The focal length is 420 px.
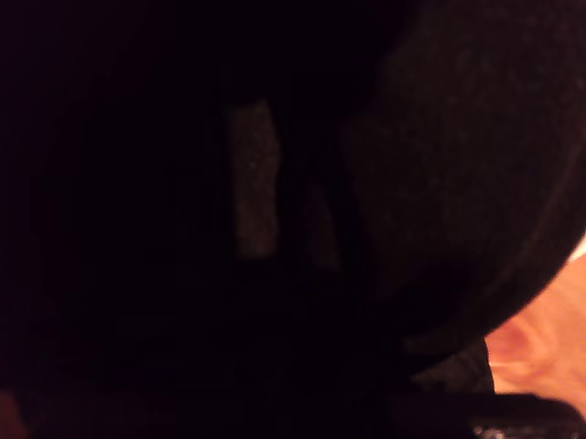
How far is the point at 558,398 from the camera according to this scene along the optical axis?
0.173 m

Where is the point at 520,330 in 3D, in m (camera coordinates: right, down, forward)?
(0.089, 0.045, 0.168)

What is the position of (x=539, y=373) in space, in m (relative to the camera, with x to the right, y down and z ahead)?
(0.099, 0.063, 0.172)

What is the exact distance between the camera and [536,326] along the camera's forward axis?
16.9cm

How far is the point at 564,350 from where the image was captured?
0.564 feet

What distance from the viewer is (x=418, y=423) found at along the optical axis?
53 mm

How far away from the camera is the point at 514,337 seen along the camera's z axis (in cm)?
16.8

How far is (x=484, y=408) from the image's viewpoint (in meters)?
0.055

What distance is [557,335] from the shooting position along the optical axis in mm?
171

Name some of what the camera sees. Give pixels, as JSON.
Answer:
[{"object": "shorts", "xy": [440, 183]}]

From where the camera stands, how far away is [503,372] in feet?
0.553

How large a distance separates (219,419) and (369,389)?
0.114ft
